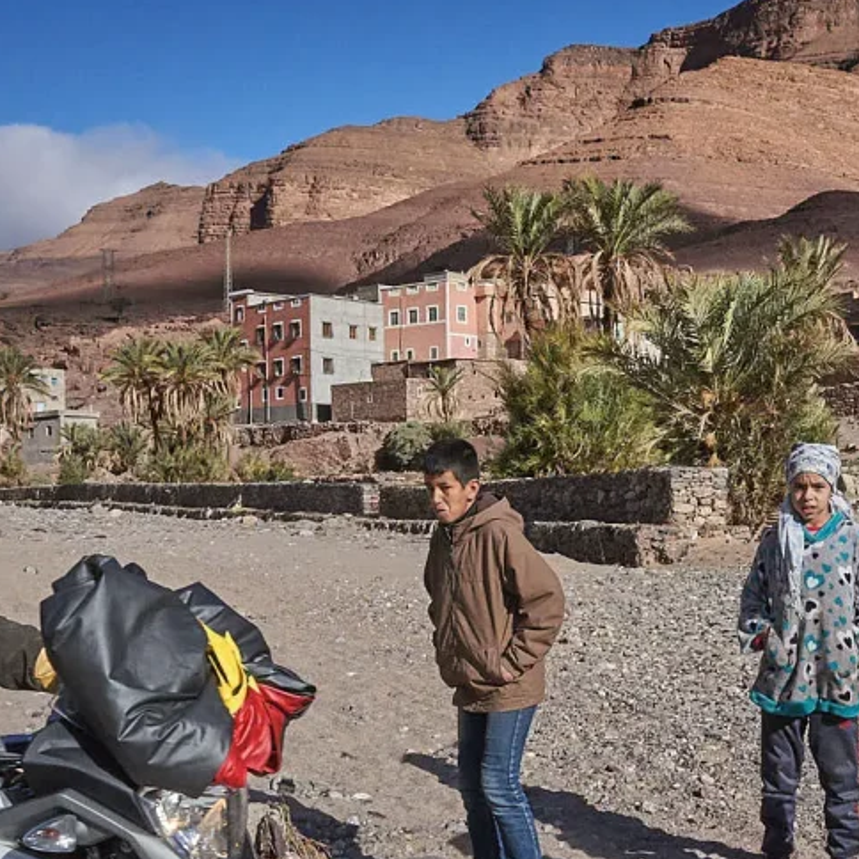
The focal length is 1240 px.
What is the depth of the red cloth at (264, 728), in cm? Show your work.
Edge pixels: (310, 685), (216, 784)
Actual size ≈ 21.2 cm
Size in pixels = √((310 - 216)² + (784 - 685)²) = 137 px
Depth = focal length × actual size / size in pixels = 1240 × 21.2 / 137 = 191.9 cm
